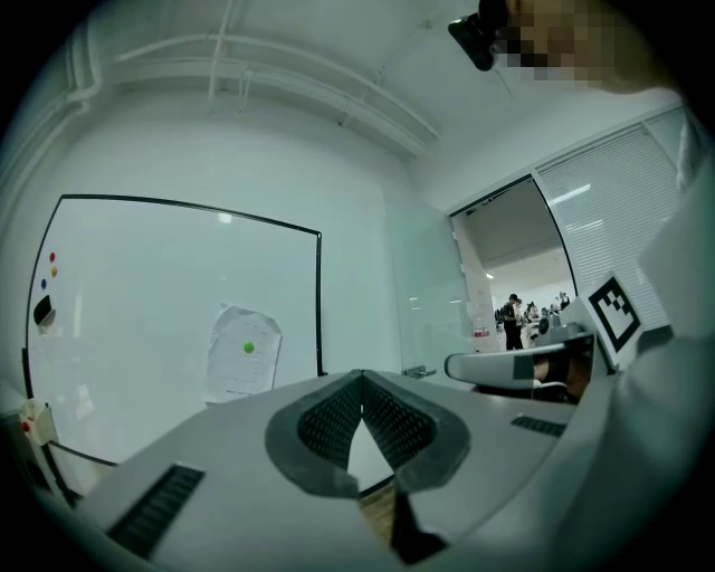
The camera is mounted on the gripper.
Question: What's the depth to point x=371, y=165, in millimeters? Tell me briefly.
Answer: The range from the camera to point x=371, y=165 is 1562 millimeters.

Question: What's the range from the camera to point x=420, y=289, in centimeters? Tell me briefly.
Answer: Point x=420, y=289 has a depth from the camera of 108.5 centimeters.

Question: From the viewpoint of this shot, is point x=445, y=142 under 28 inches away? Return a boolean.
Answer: false

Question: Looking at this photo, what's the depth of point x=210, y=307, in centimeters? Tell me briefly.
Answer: The depth of point x=210, y=307 is 39.7 centimeters.

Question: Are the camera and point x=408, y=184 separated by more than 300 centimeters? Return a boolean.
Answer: false

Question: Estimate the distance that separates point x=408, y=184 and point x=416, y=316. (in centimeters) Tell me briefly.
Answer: Straight-line distance, point x=408, y=184 to point x=416, y=316: 171.7 centimeters.

